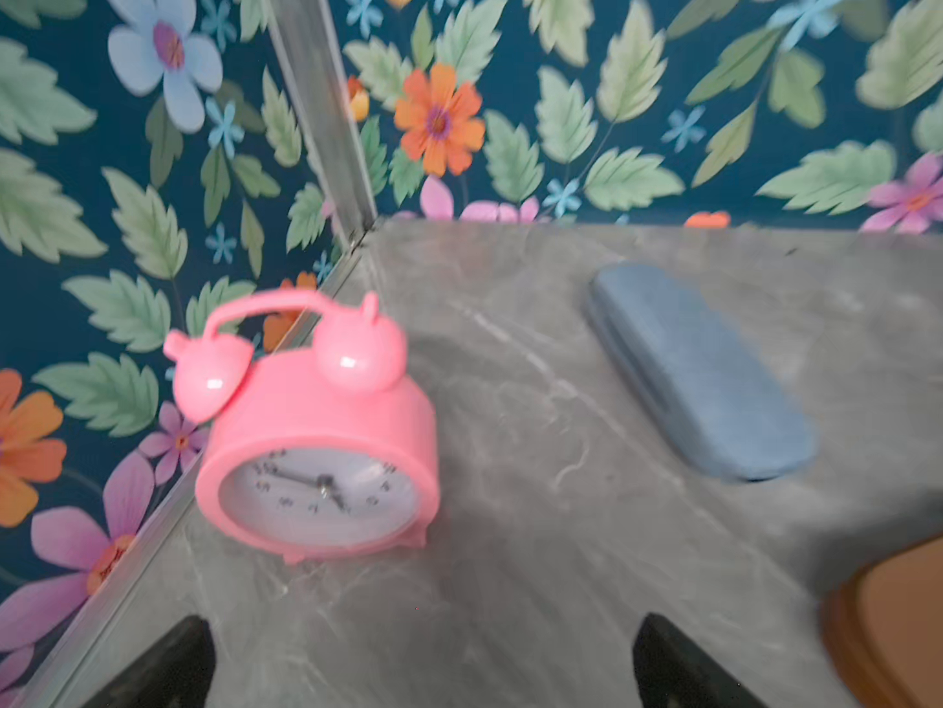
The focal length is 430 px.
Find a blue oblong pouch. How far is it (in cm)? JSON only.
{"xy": [725, 413], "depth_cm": 21.4}
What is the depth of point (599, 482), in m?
0.23
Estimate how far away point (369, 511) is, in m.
0.22
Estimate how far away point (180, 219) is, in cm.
31.7
